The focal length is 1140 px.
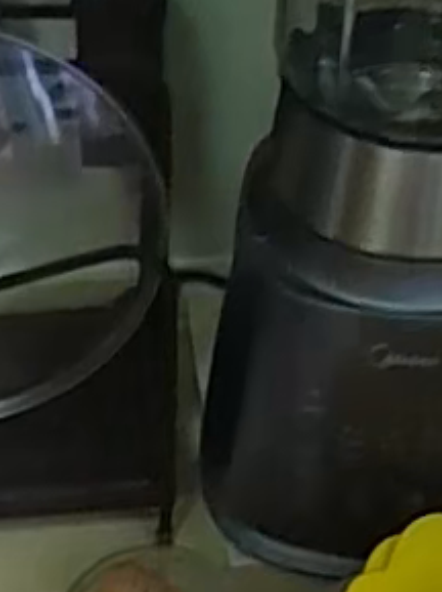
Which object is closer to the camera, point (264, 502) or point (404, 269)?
point (404, 269)

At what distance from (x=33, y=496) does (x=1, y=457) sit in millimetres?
32

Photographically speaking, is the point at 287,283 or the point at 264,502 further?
the point at 264,502

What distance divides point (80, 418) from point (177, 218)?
0.609 ft

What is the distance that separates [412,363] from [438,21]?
180 millimetres

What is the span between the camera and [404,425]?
598 millimetres

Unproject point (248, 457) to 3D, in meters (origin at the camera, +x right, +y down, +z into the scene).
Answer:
(0.015, 0.088, 0.629)

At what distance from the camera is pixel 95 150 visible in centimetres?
69.0

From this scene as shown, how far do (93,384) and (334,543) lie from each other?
165 mm

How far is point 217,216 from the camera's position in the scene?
804 mm

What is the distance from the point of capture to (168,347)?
2.172 feet

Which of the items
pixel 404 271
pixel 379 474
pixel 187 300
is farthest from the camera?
pixel 187 300

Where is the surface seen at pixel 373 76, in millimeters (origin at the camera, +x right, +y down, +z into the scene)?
(82, -117, 603)

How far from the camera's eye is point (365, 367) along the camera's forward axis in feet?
1.870

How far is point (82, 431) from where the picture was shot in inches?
26.97

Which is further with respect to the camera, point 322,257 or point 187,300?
point 187,300

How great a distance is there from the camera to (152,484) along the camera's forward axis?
70.3 cm

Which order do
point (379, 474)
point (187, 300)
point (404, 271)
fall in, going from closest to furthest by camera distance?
point (404, 271) < point (379, 474) < point (187, 300)

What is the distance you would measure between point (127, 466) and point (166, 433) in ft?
0.104

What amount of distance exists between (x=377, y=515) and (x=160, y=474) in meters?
0.138

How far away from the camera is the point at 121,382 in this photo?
2.200ft

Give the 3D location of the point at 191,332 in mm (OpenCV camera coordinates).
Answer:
(-21, 27, 839)

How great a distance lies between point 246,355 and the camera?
62.4 centimetres
